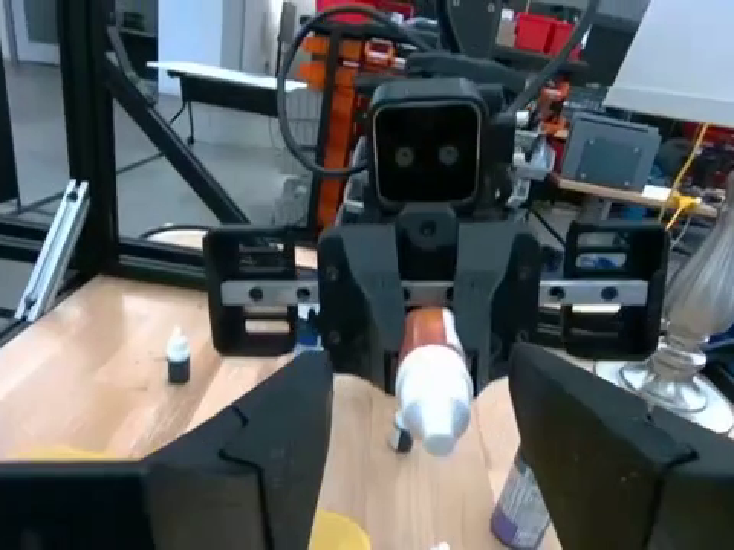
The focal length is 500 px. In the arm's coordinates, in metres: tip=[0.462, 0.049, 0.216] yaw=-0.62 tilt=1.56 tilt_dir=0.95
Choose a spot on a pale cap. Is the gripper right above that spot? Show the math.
Pale cap: at (431, 410)
Going straight down, the gripper lands at: (423, 363)
Error right in the image ≈ 0.001 m
Error up in the image ≈ -0.012 m
Image right, in the arm's axes = (cos(yaw), sin(yaw)) = (cos(-0.62), sin(-0.62)) = (0.814, -0.581)
Image up, in the arm's axes = (-sin(yaw), cos(yaw)) = (0.581, 0.814)
Move = error right · image right + error up · image up = 0.001 · (0.814, -0.581) + (-0.012) · (0.581, 0.814) = (-0.006, -0.010) m
Target = tip + move = (0.462, 0.049) + (-0.006, -0.010) = (0.456, 0.039) m
Length of the move = √((-0.006)² + (-0.010)²) = 0.012 m
Lined up (within 0.02 m)? 0.012 < 0.02, so yes
